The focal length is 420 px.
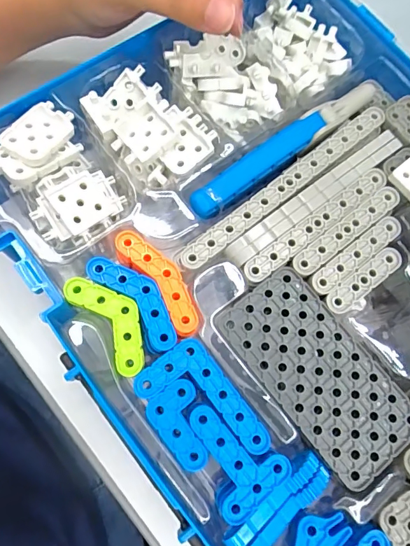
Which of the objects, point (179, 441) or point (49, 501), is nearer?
point (179, 441)

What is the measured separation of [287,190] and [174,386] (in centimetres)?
11.8

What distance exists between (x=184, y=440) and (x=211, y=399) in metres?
0.022

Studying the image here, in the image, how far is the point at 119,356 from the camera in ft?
0.655

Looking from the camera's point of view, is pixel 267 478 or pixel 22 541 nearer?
pixel 267 478

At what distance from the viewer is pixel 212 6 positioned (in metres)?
0.194

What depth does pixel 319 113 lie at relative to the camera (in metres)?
0.235

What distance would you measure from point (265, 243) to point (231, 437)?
9.7 centimetres

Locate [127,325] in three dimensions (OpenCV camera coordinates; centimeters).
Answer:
(-3.7, 2.5, 20.4)

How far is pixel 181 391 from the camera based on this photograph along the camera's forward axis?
0.200 metres

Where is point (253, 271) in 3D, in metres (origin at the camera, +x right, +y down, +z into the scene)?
(0.025, -0.001, 0.218)

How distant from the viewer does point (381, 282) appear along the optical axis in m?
0.219

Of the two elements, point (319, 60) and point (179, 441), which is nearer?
point (179, 441)

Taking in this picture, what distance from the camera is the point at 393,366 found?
208 mm

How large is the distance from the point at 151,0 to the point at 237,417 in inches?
7.90

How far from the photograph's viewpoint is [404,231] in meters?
0.225

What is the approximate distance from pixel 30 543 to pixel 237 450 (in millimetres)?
146

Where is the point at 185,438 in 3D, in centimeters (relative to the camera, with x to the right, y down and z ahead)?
(-0.9, 7.6, 19.4)

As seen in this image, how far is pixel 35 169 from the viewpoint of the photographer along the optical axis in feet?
0.712

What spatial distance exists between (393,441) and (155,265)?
141mm

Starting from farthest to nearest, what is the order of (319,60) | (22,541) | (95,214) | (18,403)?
(18,403) → (319,60) → (22,541) → (95,214)

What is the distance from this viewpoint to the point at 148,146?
8.70 inches

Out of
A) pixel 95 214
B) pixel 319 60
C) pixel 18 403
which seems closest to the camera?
pixel 95 214
